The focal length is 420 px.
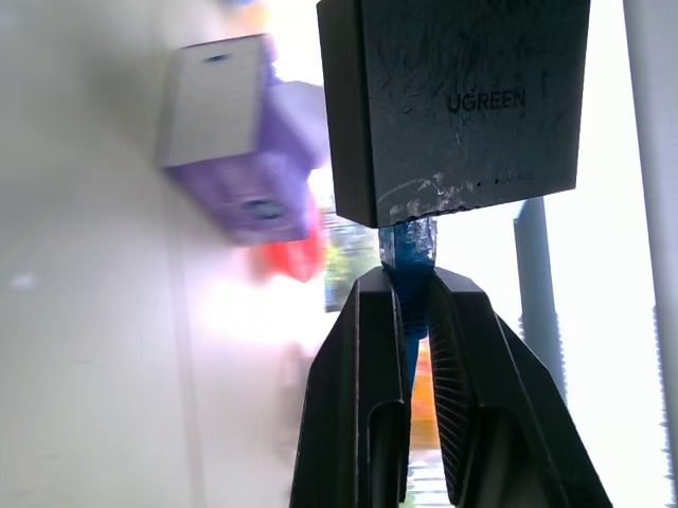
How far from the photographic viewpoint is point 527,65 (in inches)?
2.98

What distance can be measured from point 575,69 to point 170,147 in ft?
0.841

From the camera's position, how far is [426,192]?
7.7 cm

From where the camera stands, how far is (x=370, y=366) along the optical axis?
0.065m

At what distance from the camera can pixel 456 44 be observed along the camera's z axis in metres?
0.071

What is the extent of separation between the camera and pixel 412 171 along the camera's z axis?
0.075m

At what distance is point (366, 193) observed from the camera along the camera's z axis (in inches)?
2.97

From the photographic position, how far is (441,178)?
0.077 m

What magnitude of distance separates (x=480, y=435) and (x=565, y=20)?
0.075 meters

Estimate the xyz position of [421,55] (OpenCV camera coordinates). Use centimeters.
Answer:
(1.5, -3.4, 7.1)

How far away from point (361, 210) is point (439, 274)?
2.3 cm

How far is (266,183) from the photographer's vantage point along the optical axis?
11.60 inches

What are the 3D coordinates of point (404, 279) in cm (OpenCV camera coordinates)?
(1.5, 0.6, 9.0)

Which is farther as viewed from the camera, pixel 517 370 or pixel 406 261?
pixel 406 261
